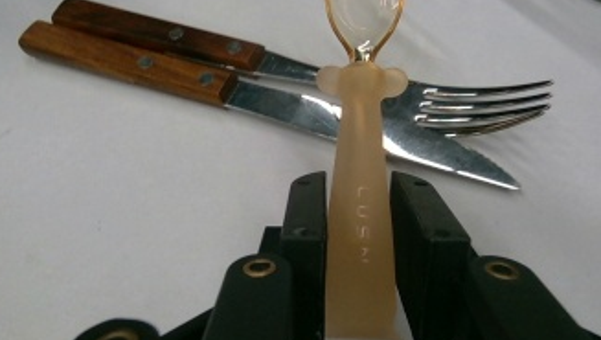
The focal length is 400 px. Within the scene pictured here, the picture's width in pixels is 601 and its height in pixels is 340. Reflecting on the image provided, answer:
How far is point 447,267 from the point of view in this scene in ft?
0.22

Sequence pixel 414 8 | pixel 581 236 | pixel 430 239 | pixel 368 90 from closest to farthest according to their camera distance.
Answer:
pixel 430 239 < pixel 368 90 < pixel 581 236 < pixel 414 8

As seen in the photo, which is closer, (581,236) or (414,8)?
(581,236)

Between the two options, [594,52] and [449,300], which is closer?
[449,300]

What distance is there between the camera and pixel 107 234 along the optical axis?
13.7cm

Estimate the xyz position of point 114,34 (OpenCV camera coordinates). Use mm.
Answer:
(-76, -56, 168)

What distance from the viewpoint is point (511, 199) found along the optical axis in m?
0.13

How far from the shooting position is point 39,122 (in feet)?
0.53

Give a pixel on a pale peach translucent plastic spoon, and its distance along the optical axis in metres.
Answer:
(361,164), 0.085 metres

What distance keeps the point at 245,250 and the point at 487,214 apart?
79mm

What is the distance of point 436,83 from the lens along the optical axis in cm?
15.3

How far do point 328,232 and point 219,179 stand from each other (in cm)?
7.3

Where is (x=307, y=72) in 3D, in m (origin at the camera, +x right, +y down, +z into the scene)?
(0.003, -0.037, 0.154)

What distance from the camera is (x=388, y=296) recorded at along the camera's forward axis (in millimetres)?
75

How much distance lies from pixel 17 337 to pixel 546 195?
6.78 inches

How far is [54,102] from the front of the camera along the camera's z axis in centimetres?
16.7

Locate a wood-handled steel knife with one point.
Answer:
(232,92)

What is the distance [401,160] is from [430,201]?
0.06 meters

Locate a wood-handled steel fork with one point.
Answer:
(309,72)

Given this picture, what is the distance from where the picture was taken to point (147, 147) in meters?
0.15
